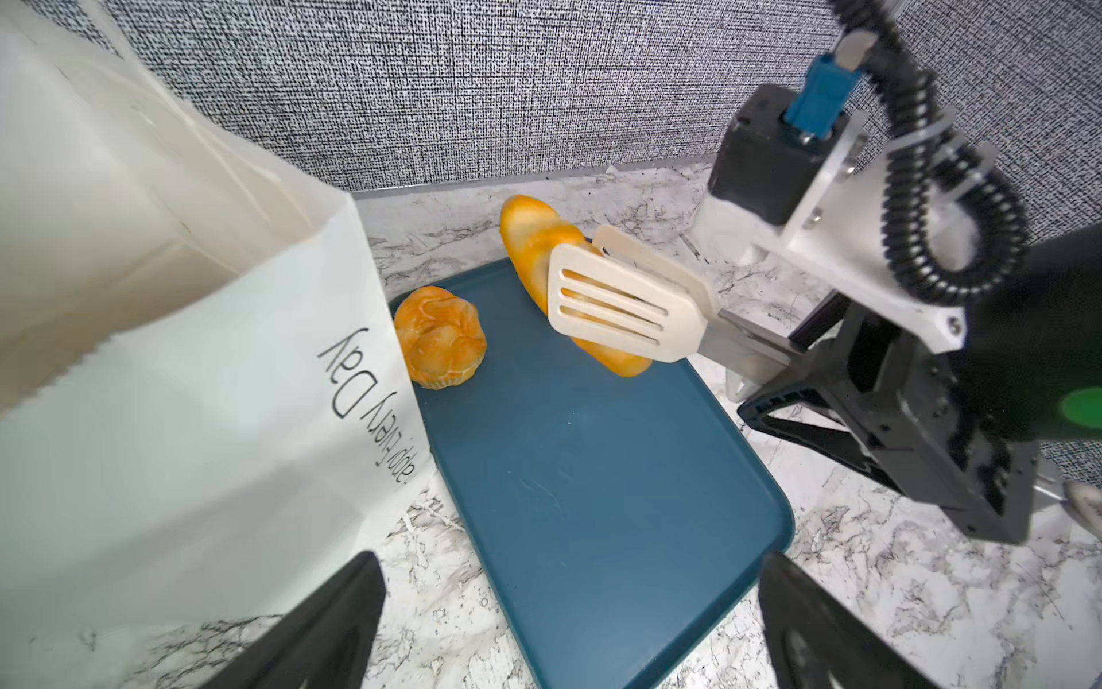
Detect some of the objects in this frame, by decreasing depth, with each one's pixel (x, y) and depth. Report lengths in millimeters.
blue tray: [612, 522], 334 mm
round brown pastry: [442, 339], 327 mm
white paper bag: [223, 455], 109 mm

